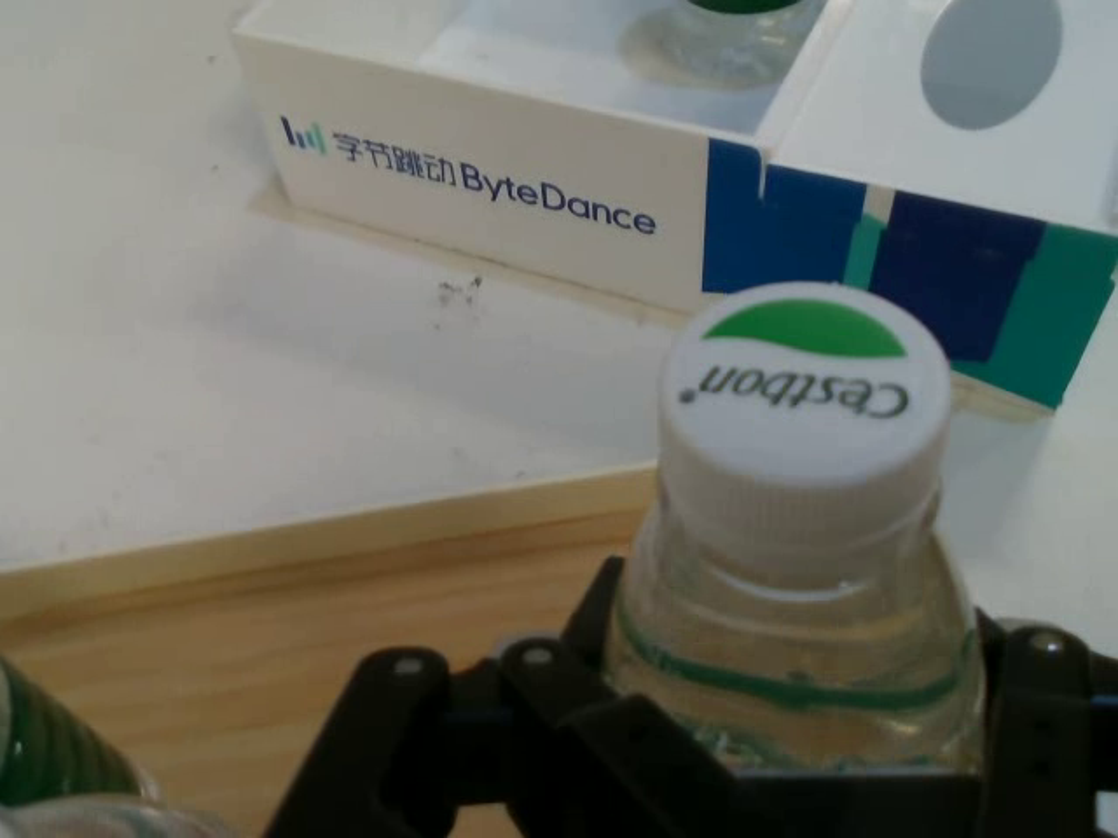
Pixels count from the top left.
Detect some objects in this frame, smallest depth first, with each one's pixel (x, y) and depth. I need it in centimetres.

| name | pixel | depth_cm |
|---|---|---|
| green bottle | [46, 751] | 21.4 |
| white ByteDance box | [963, 171] | 31.0 |
| wooden tray | [217, 666] | 31.1 |

